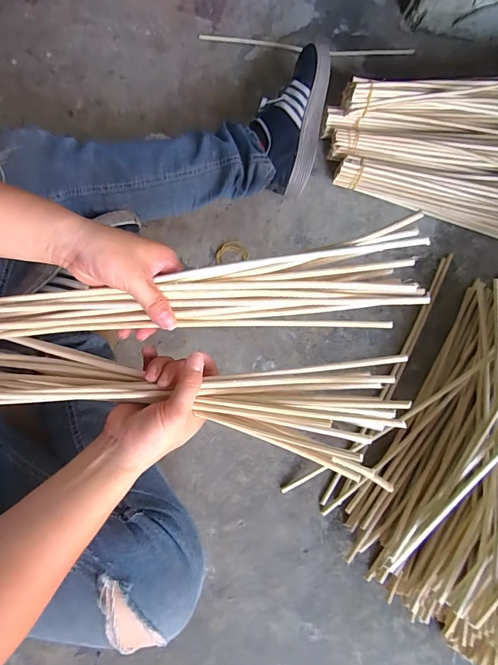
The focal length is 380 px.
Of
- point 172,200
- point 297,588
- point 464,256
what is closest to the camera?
point 297,588

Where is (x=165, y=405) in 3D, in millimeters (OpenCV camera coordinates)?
(-81, 66, 345)

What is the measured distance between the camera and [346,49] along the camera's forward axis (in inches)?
31.78

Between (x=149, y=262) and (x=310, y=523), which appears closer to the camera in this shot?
(x=149, y=262)

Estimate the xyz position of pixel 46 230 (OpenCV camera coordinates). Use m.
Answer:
(-0.192, -0.097, 0.328)

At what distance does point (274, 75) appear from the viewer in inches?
29.31

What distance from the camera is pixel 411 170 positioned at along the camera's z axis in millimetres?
683

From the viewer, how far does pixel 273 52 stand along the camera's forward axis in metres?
0.762

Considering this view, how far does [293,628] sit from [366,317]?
0.451 meters

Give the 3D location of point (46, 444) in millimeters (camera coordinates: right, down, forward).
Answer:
(-252, 136, 438)

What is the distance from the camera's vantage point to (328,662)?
1.647 ft

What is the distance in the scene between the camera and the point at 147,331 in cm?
37.6

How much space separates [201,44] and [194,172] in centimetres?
38.5

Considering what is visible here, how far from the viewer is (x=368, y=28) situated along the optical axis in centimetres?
83.5

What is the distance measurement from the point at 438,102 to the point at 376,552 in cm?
70.3

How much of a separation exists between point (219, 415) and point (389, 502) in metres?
0.315

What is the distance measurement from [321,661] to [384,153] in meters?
0.761

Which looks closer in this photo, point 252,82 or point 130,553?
point 130,553

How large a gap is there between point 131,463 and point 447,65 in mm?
1020

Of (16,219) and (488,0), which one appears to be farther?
(488,0)

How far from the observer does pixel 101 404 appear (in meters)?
0.466

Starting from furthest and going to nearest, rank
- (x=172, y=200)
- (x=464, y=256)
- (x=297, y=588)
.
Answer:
(x=464, y=256) > (x=172, y=200) > (x=297, y=588)

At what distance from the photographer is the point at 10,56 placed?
67.9 cm
